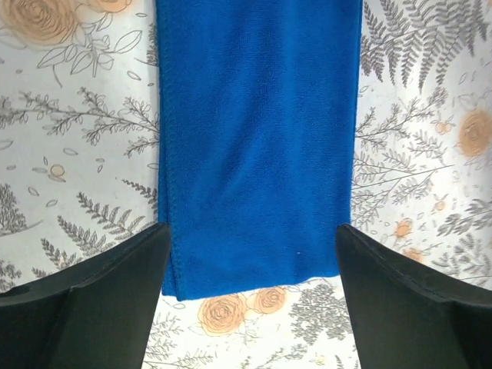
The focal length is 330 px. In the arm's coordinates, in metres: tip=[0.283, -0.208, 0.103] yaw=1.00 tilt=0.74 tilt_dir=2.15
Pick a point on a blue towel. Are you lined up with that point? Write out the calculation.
Blue towel: at (260, 57)
Going straight down, the gripper lands at: (208, 189)
Error right in the picture ≈ 0.039 m
Error up in the picture ≈ 0.091 m
Picture right, in the arm's axes = (cos(yaw), sin(yaw)) = (cos(1.00), sin(1.00)) = (0.540, 0.841)
Picture up, in the arm's axes = (-sin(yaw), cos(yaw)) = (-0.841, 0.540)
Move = error right × picture right + error up × picture up = 0.039 × (0.540, 0.841) + 0.091 × (-0.841, 0.540) = (-0.055, 0.082) m
Goal = tip + move = (0.283, -0.208) + (-0.055, 0.082) = (0.228, -0.126) m
Distance to move = √((-0.055)² + 0.082²) = 0.099 m
Lined up (within 0.02 m)? 0.099 ≥ 0.02, so no
